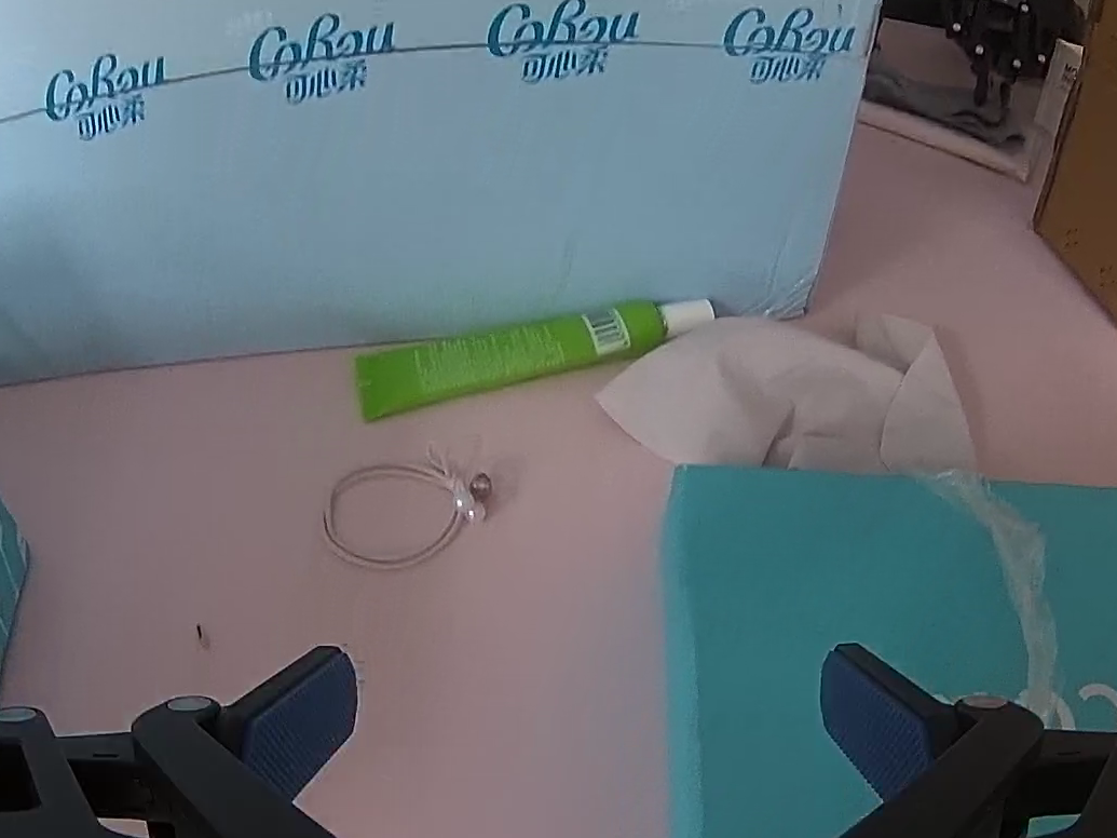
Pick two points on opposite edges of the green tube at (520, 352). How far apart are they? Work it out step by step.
Real span ≈ 15.8 cm
Opposite edges: (355, 389), (714, 309)
Span in the image = √((714 − 355)² + (389 − 309)²) = 368 px
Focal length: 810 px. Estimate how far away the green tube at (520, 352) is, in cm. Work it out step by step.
Distance = focal length × real span ÷ span in the image = 810 × 15.8 ÷ 368 = 34.8 cm
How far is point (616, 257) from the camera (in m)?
0.329
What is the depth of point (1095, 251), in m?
0.408
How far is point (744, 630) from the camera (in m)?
0.221
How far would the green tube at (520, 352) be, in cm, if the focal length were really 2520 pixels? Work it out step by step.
Distance = focal length × real span ÷ span in the image = 2520 × 15.8 ÷ 368 = 108.2 cm
